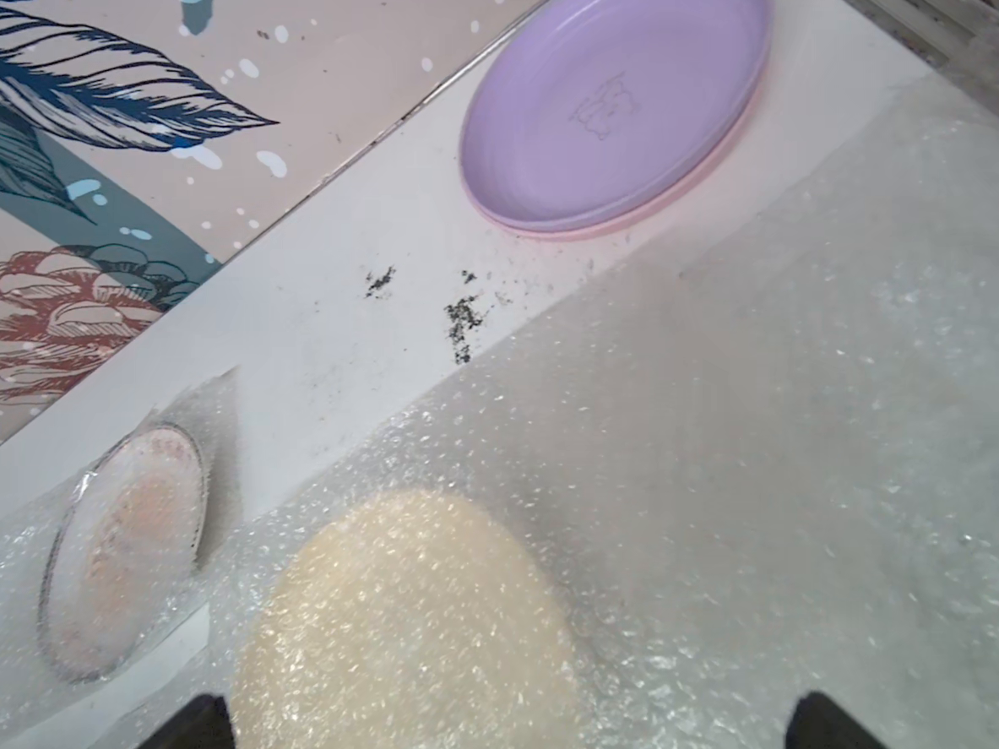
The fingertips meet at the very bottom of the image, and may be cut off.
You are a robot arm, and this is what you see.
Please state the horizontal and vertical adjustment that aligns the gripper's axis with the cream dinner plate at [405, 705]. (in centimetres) 5.4 centimeters left and 17.3 centimeters down.
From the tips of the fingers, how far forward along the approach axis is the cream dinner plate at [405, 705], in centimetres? 13.2 centimeters.
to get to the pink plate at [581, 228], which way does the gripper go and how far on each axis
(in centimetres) 3.9 centimeters right, 2.4 centimeters up and 27.0 centimeters forward.
